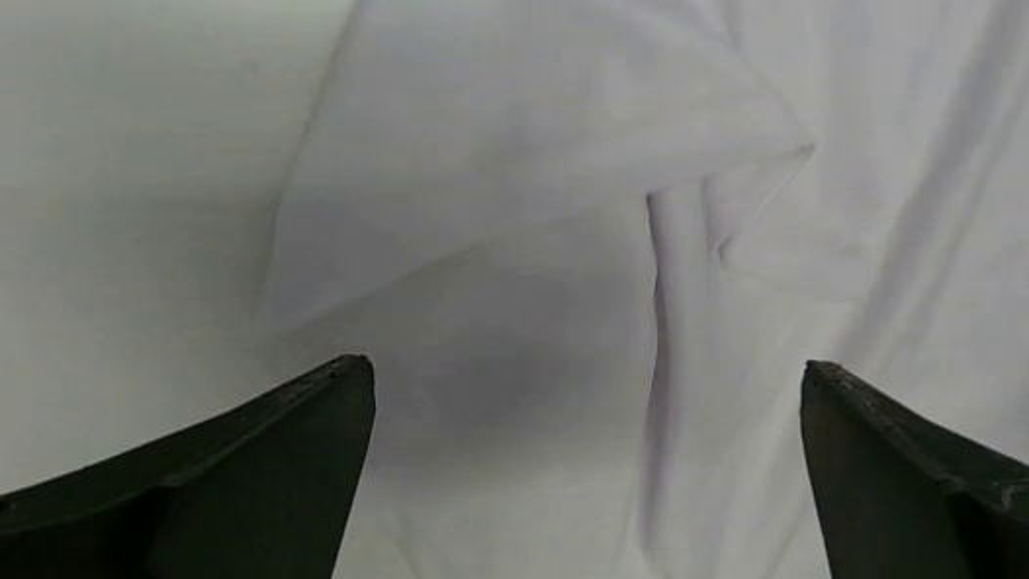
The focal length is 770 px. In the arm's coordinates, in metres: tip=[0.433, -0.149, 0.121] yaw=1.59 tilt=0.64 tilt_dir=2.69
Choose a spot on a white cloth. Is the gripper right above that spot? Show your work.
White cloth: at (711, 100)
Spot straight below the gripper: (492, 244)
Offset right in the image ≈ 0.072 m
Offset up in the image ≈ 0.043 m
Image right, in the arm's axes = (cos(yaw), sin(yaw)) = (cos(1.59), sin(1.59)) = (-0.019, 1.000)
Image up, in the arm's axes = (-sin(yaw), cos(yaw)) = (-1.000, -0.019)
Move = offset right × image right + offset up × image up = 0.072 × (-0.019, 1.000) + 0.043 × (-1.000, -0.019) = (-0.044, 0.071) m
Target = tip + move = (0.433, -0.149) + (-0.044, 0.071) = (0.389, -0.078) m
Length of the move = √((-0.044)² + 0.071²) = 0.084 m
Lined up (within 0.02 m)? 0.084 ≥ 0.02, so no
